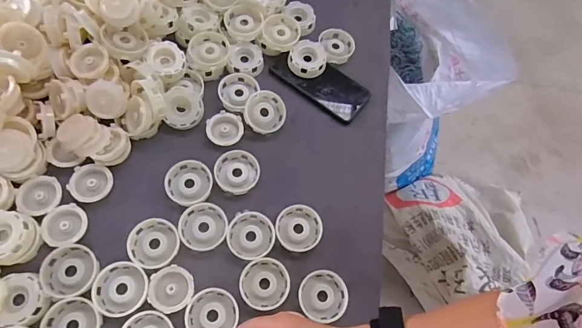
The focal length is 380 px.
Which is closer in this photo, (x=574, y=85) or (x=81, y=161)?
(x=81, y=161)

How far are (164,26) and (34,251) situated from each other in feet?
1.162

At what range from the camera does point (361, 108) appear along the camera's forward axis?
0.577m

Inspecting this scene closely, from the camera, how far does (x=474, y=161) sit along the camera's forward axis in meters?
1.143

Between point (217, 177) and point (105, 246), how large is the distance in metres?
0.165

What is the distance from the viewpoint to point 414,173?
0.936 meters

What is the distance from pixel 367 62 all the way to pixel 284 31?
0.143 m

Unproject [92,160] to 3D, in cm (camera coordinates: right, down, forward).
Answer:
(-26.5, -0.5, 50.2)

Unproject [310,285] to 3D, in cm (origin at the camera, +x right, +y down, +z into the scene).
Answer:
(2.5, 15.7, 48.5)

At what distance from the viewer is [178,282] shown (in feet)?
1.533

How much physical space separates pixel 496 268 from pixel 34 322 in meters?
0.830

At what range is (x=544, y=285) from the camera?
0.956 ft

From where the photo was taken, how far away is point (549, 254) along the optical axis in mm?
313

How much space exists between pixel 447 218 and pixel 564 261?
592 millimetres

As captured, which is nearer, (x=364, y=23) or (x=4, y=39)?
(x=4, y=39)

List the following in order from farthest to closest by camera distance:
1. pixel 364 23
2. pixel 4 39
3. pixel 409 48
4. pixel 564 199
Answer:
1. pixel 564 199
2. pixel 409 48
3. pixel 364 23
4. pixel 4 39

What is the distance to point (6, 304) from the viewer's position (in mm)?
426

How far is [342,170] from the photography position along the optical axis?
1.849 feet

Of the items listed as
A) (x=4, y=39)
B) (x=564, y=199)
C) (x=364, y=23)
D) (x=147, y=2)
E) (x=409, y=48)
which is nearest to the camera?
(x=4, y=39)

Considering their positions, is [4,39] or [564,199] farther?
[564,199]

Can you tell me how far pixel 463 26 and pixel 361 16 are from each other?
209 mm

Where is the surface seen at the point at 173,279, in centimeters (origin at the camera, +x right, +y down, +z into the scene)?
(-14.6, 14.4, 46.7)

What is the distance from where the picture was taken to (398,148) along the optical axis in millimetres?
816
